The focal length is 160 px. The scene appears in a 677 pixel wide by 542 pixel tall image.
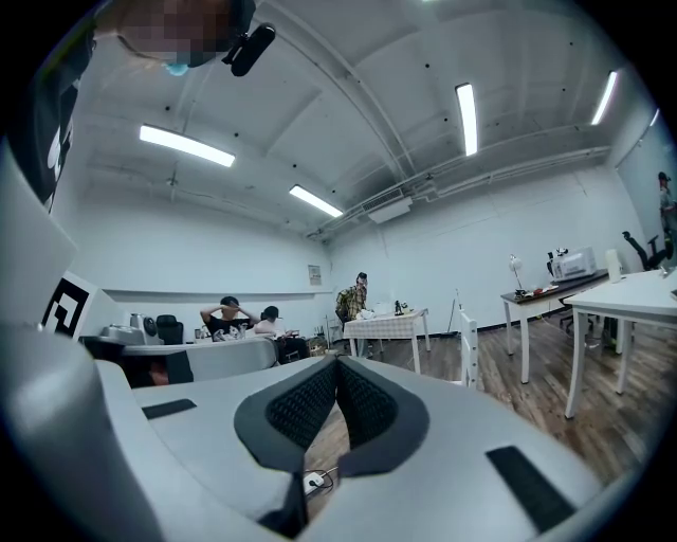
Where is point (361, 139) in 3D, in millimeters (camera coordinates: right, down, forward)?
(350, -2255, 2165)

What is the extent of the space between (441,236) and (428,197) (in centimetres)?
89.4

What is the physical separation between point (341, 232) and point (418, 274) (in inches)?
100.59

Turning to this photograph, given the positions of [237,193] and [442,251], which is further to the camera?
[442,251]

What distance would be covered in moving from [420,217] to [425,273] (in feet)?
4.341

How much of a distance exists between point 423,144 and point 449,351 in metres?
3.745

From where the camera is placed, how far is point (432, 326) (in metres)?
3.088

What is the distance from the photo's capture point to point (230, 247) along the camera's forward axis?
105.32 inches

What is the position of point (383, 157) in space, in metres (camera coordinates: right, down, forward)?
(0.824, -2.243, 2.577)

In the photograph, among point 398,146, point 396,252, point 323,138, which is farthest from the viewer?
point 396,252

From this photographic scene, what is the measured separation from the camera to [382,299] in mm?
3850

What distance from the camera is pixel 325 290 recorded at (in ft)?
14.528

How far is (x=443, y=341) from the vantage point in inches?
103.70

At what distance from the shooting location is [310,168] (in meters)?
2.576

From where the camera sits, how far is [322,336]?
3.844 meters

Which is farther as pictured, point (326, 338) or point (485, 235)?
point (326, 338)

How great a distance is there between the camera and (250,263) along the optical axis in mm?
2948

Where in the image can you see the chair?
(468, 339)
